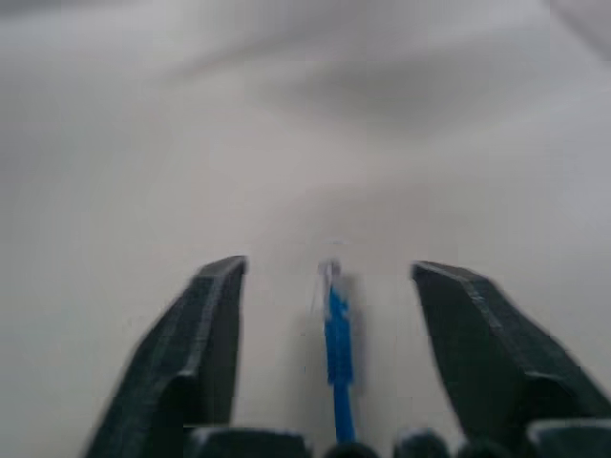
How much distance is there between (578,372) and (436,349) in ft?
0.089

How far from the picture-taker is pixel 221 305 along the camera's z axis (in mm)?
75

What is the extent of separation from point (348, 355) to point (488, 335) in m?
0.050

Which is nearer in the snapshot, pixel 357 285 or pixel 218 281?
pixel 218 281

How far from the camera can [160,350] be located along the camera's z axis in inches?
2.45

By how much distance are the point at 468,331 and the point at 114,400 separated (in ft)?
0.208

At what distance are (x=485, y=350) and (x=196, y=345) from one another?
51 millimetres

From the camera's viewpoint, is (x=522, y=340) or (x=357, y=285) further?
(x=357, y=285)

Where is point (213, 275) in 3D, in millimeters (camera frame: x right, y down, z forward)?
(-18, 10, 79)

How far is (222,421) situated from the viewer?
0.067 meters

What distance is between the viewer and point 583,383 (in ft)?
0.196

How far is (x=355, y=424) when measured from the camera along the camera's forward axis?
0.105 metres

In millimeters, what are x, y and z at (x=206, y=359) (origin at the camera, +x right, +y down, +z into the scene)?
(-16, 22, 63)

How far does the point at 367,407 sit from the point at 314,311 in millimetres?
31

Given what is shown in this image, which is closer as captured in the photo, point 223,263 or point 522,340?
point 522,340

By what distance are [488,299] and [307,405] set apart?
0.200 ft

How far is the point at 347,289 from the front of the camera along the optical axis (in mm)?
121

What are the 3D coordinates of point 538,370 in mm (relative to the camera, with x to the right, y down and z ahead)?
(38, 23, 61)

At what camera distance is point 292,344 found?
114 mm

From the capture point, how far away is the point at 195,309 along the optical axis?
0.070 meters

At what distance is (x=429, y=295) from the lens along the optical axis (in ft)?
0.292
